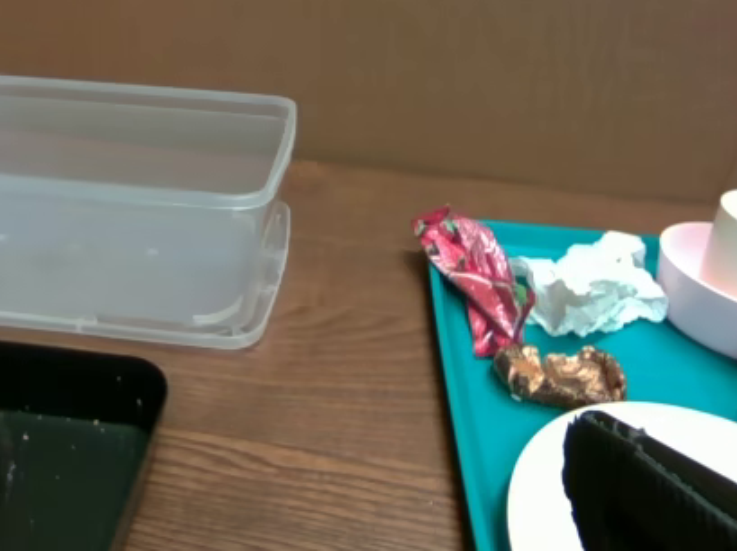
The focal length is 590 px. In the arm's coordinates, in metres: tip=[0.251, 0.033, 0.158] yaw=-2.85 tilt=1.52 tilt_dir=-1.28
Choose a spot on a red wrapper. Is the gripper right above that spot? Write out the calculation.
Red wrapper: pixel (458, 242)
Spot straight below the gripper: below the picture
Error right in the picture ≈ 0.135 m
Error up in the picture ≈ 0.307 m
Picture right, in the arm's axes = (cos(yaw), sin(yaw)) = (cos(-2.85), sin(-2.85)) = (-0.958, -0.287)
Picture up, in the arm's axes = (-sin(yaw), cos(yaw)) = (0.287, -0.958)
Move = error right · picture right + error up · picture up = 0.135 · (-0.958, -0.287) + 0.307 · (0.287, -0.958) = (-0.041, -0.333) m
Goal = tip + move = (0.251, 0.033) + (-0.041, -0.333) = (0.210, -0.300) m
Length of the move = √((-0.041)² + (-0.333)²) = 0.336 m
Lined up (within 0.02 m)? 0.336 ≥ 0.02, so no
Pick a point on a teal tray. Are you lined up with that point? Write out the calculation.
Teal tray: pixel (678, 373)
Spot straight below the gripper: below the picture
Error right in the picture ≈ 0.249 m
Error up in the picture ≈ 0.201 m
Picture right, in the arm's axes = (cos(yaw), sin(yaw)) = (cos(-2.85), sin(-2.85)) = (-0.958, -0.287)
Picture up, in the arm's axes = (-sin(yaw), cos(yaw)) = (0.287, -0.958)
Move = error right · picture right + error up · picture up = 0.249 · (-0.958, -0.287) + 0.201 · (0.287, -0.958) = (-0.181, -0.264) m
Goal = tip + move = (0.251, 0.033) + (-0.181, -0.264) = (0.070, -0.231) m
Length of the move = √((-0.181)² + (-0.264)²) = 0.320 m
Lined up (within 0.02 m)? 0.320 ≥ 0.02, so no
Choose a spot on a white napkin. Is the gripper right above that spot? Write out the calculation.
White napkin: pixel (595, 287)
Spot straight below the gripper: below the picture
Error right in the picture ≈ 0.201 m
Error up in the picture ≈ 0.234 m
Picture right, in the arm's axes = (cos(yaw), sin(yaw)) = (cos(-2.85), sin(-2.85)) = (-0.958, -0.287)
Picture up, in the arm's axes = (-sin(yaw), cos(yaw)) = (0.287, -0.958)
Move = error right · picture right + error up · picture up = 0.201 · (-0.958, -0.287) + 0.234 · (0.287, -0.958) = (-0.125, -0.282) m
Goal = tip + move = (0.251, 0.033) + (-0.125, -0.282) = (0.126, -0.249) m
Length of the move = √((-0.125)² + (-0.282)²) = 0.308 m
Lined up (within 0.02 m)? 0.308 ≥ 0.02, so no
